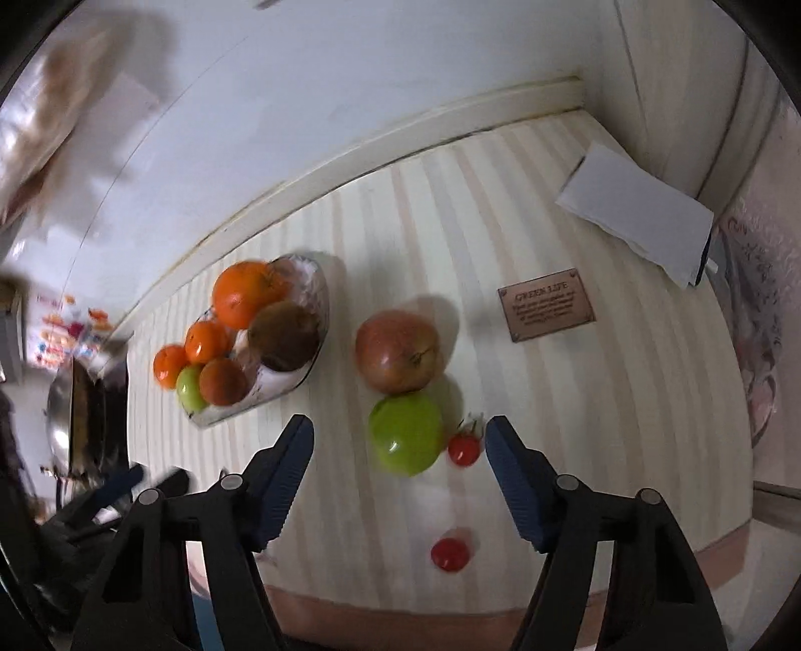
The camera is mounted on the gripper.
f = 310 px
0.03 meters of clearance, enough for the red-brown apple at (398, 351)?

No

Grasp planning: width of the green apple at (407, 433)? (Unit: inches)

Something like 2.1 inches.

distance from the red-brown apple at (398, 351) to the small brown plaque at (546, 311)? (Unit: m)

I get 0.124 meters.

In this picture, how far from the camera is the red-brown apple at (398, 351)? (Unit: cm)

Close to 20.9 centimeters.

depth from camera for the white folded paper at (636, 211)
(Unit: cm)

I'd estimate 19.8 centimeters.

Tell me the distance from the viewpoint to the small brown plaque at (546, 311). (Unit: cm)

22.9 centimeters.

